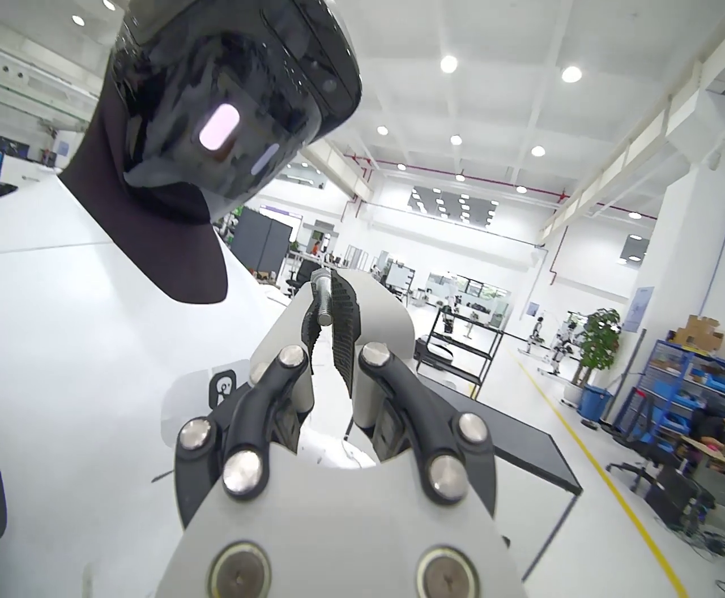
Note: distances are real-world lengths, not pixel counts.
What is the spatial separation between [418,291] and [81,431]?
21.858 ft

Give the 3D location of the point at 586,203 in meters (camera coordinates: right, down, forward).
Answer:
(4.344, -1.582, 4.616)

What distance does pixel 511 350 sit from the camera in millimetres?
6038

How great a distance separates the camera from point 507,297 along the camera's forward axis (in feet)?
20.599

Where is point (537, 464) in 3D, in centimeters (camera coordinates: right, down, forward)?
(59.0, 53.5, 79.4)

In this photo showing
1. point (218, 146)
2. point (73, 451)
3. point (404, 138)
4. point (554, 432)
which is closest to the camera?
point (73, 451)

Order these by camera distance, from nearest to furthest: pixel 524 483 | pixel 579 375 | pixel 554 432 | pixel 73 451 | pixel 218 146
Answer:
1. pixel 73 451
2. pixel 218 146
3. pixel 524 483
4. pixel 554 432
5. pixel 579 375

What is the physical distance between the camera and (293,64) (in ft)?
0.655

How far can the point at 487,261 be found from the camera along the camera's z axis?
6360mm

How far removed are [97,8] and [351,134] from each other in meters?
4.619

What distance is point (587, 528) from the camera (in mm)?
1763

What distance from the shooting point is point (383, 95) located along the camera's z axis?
4.637 meters

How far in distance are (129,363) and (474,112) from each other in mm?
5542

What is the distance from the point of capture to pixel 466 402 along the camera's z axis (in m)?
1.103

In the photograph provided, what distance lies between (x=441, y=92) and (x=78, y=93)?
6036 mm

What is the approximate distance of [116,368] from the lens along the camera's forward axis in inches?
7.20

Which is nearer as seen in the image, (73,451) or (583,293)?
(73,451)

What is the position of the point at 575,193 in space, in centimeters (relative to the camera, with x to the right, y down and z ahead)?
(460.1, -194.1, 515.6)

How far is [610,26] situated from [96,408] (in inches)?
182.26

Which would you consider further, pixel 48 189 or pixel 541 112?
pixel 541 112

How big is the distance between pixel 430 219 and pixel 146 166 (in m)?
6.884

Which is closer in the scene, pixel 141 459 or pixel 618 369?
pixel 141 459

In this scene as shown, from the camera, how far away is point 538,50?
2.964 meters
